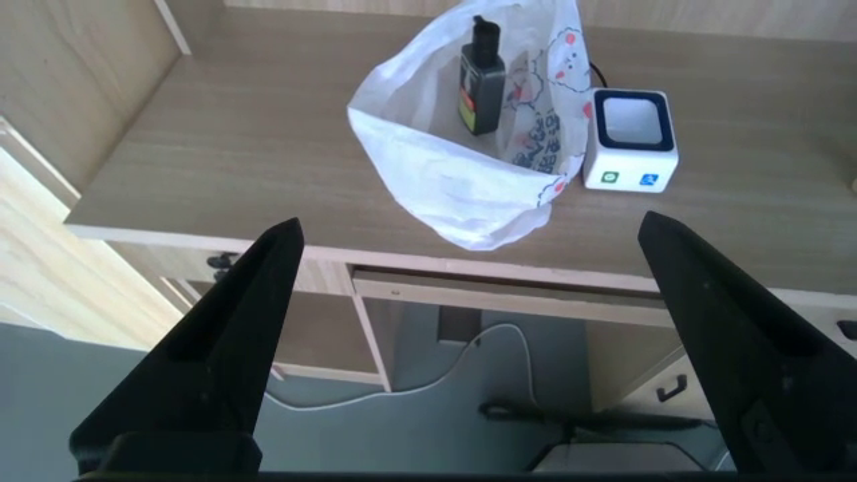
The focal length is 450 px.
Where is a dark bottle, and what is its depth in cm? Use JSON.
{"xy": [484, 68], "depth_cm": 50.7}
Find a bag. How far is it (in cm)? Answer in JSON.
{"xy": [477, 185], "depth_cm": 43.4}
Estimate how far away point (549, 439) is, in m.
1.038
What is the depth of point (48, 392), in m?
1.121
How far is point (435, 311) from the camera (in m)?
1.226
